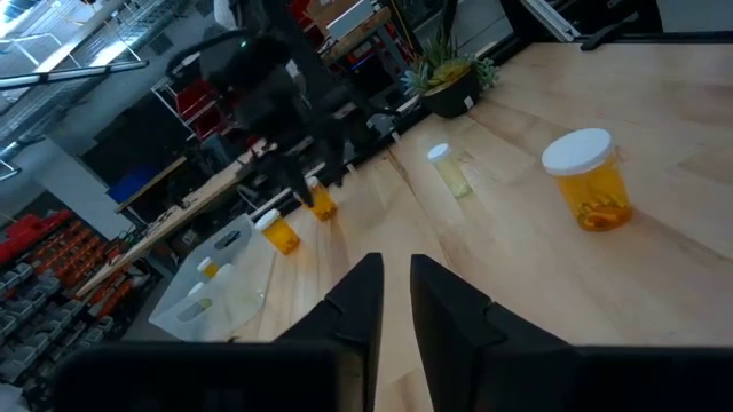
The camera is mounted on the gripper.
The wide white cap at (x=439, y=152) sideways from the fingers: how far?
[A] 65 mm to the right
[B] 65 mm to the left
A
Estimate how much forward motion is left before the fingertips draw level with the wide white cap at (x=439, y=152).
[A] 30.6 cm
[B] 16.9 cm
A
